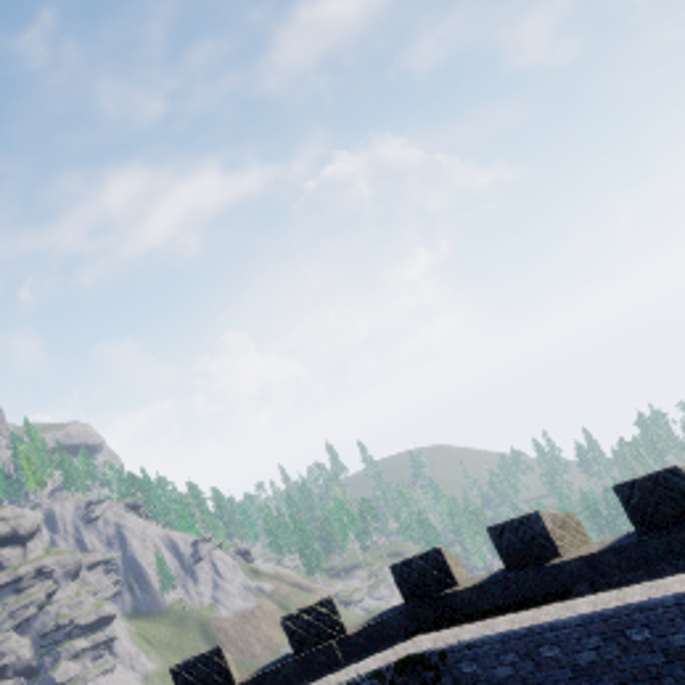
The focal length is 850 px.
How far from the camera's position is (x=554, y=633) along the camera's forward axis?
46.8ft

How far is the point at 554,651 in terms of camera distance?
14.3 meters

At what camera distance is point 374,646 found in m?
20.0

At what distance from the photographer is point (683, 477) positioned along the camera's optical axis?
1718 centimetres

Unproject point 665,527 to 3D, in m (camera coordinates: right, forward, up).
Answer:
(5.80, 17.50, -3.52)

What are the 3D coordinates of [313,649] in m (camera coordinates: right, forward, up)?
(-0.89, 19.85, -7.13)

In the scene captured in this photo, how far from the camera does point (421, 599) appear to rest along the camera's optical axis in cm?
2049

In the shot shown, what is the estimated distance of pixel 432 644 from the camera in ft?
52.1

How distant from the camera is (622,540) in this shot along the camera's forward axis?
1799cm

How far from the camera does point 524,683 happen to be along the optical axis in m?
14.7

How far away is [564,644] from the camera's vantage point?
1420cm
